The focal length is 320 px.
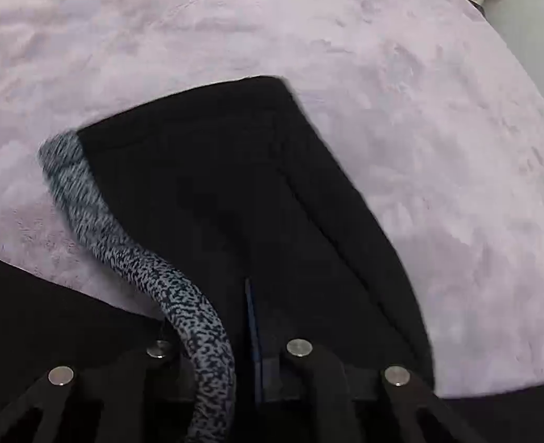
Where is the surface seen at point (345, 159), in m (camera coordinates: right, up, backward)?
(0.045, 0.036, -0.187)

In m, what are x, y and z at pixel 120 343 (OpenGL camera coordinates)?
(-0.057, -0.049, -0.109)

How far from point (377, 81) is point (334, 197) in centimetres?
13.7

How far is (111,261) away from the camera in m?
0.121

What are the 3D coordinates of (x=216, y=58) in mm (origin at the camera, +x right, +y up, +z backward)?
(-37, 115, -204)

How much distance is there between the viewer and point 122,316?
0.116m

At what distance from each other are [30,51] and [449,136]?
350 millimetres

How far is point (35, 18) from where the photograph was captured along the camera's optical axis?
0.619ft

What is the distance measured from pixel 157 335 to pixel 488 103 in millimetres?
381

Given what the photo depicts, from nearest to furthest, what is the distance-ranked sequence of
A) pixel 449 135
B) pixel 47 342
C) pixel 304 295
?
pixel 47 342 → pixel 304 295 → pixel 449 135

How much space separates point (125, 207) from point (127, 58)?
0.125m

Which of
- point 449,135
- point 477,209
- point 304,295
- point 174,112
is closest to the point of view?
point 304,295

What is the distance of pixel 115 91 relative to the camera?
0.173 meters

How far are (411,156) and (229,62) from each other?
14.3cm

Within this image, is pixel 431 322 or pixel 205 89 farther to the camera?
pixel 205 89

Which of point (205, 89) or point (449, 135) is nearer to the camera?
point (205, 89)

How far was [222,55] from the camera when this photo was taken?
8.14 inches

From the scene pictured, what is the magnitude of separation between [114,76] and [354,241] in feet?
0.591

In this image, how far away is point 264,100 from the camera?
18.5 cm

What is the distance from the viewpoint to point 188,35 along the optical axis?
21.0 cm

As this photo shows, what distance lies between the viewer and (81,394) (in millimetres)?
61

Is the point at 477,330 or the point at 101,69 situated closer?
the point at 477,330

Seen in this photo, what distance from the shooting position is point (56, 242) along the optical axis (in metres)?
0.125
